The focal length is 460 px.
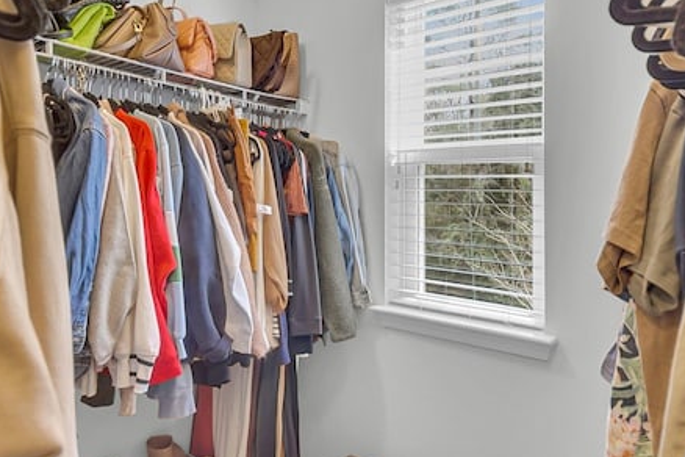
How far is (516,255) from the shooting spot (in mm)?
1547

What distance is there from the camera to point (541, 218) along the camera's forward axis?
57.7 inches

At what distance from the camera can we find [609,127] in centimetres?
127

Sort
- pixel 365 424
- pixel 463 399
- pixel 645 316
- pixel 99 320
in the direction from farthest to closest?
pixel 365 424, pixel 463 399, pixel 99 320, pixel 645 316

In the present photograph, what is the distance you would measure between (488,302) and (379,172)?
0.66m

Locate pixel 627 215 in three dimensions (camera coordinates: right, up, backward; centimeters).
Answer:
(44, 2, -66)

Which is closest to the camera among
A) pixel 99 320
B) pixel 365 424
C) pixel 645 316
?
pixel 645 316

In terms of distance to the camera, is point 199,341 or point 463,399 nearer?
point 199,341

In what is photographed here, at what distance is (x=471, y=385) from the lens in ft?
5.25

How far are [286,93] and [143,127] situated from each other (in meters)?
0.78

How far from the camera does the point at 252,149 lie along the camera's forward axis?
5.30 ft

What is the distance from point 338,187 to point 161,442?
4.10 feet

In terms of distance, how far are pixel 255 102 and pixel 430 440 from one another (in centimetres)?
152

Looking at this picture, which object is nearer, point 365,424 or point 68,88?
point 68,88

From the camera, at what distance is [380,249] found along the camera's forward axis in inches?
73.6

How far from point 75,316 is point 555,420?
1.37 m

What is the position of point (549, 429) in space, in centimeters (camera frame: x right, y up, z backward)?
(66, -63, -143)

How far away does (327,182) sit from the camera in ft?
5.97

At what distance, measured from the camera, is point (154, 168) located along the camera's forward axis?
1315 mm

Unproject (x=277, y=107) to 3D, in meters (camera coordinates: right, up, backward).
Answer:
(-0.28, 0.55, -2.04)

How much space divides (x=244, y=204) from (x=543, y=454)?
1.26 meters

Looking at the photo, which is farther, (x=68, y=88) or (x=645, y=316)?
(x=68, y=88)

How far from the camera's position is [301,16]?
209 cm
